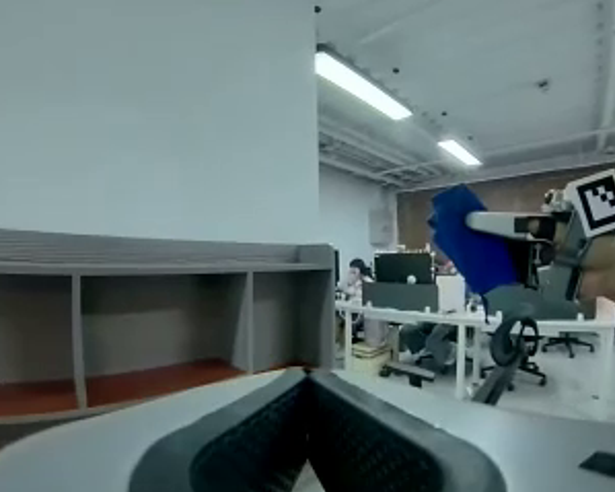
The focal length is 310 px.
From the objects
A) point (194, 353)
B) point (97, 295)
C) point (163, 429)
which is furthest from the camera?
point (194, 353)

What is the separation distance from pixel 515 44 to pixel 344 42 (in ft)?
4.680

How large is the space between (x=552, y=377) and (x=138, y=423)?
384.4cm

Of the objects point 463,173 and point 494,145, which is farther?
point 463,173

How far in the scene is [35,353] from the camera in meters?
0.435

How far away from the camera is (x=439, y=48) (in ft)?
7.014

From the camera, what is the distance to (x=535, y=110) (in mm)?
2927

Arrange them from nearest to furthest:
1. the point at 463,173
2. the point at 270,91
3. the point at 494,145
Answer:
the point at 270,91 → the point at 494,145 → the point at 463,173

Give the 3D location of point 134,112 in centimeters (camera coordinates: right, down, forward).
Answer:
(-36.8, -28.0, 57.0)

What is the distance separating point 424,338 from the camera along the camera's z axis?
3286 mm

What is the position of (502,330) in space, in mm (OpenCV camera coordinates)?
(607, 271, 874)

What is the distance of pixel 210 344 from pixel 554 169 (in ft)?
17.344

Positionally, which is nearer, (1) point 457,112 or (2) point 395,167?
(1) point 457,112

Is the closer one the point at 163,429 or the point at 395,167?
the point at 163,429

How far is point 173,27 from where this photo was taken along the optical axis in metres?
0.618

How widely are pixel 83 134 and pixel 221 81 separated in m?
0.375

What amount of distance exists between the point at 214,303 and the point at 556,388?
3.337m

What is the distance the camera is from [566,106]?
2748mm

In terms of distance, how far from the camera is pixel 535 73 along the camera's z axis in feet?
7.488

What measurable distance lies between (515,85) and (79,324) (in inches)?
143.16

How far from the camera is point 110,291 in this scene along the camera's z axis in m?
0.540

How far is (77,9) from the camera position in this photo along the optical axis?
454 millimetres

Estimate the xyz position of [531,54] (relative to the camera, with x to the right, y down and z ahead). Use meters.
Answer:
(1.939, -1.596, 2.034)
